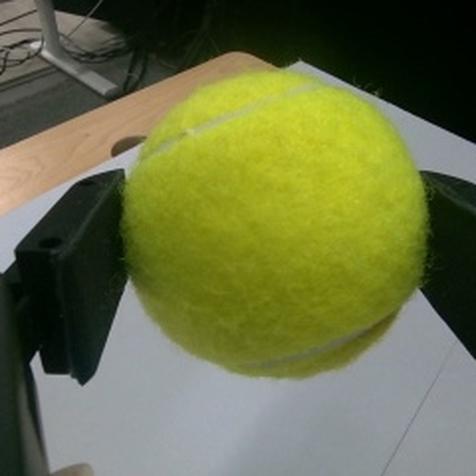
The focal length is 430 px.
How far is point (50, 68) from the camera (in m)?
1.80
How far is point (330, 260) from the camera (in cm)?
8.1
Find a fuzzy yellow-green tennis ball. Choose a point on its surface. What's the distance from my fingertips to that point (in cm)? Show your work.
Where the fingertips would meet: pixel (260, 219), depth: about 10.8 cm
Fuzzy yellow-green tennis ball: pixel (274, 221), depth: about 8.0 cm
Forward = object depth - fingertip depth = 8.0 - 10.8 = -2.8 cm
Right of the fingertips: about 0.1 cm
Down from the fingertips: about 0.1 cm
Total distance = sqrt(forward^2 + right^2 + down^2) = sqrt((-2.8)^2 + 0.1^2 + 0.1^2) = 2.8 cm
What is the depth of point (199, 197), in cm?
8.4
